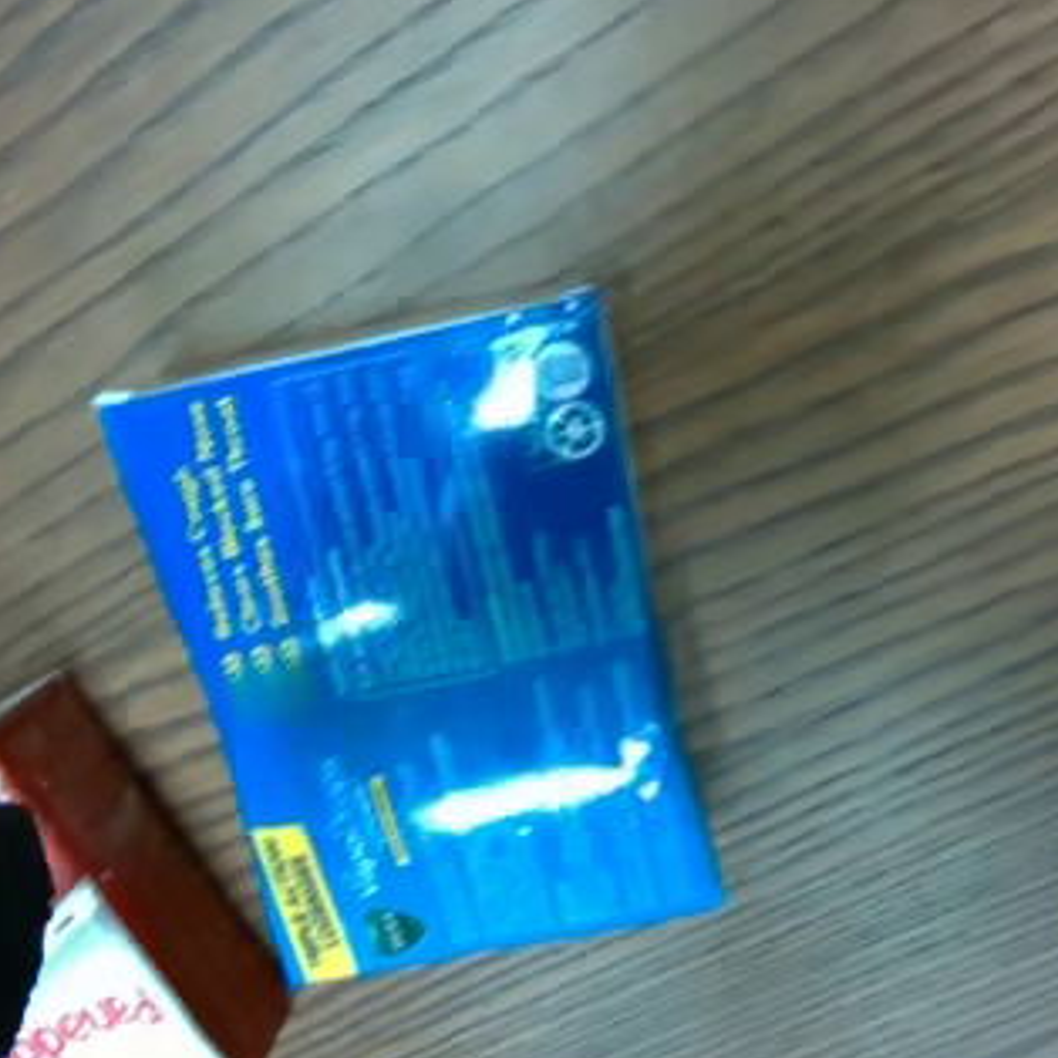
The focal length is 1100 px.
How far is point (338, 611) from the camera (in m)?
0.176
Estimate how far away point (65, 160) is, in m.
0.192
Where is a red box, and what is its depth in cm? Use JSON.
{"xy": [160, 999], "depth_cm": 20.1}
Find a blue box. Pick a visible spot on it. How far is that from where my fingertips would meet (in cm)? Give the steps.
Where the fingertips would meet: pixel (547, 868), depth ≈ 9.5 cm
Blue box: pixel (375, 483), depth ≈ 17.1 cm
Ahead = object depth - fingertip depth = 17.1 - 9.5 = 7.6 cm
Right of the fingertips ≈ -2.7 cm
Down from the fingertips ≈ -3.2 cm
Straight-line distance = sqrt(ahead^2 + right^2 + down^2) = sqrt(7.6^2 + (-2.7)^2 + (-3.2)^2) = 8.7 cm
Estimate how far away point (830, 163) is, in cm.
18.5
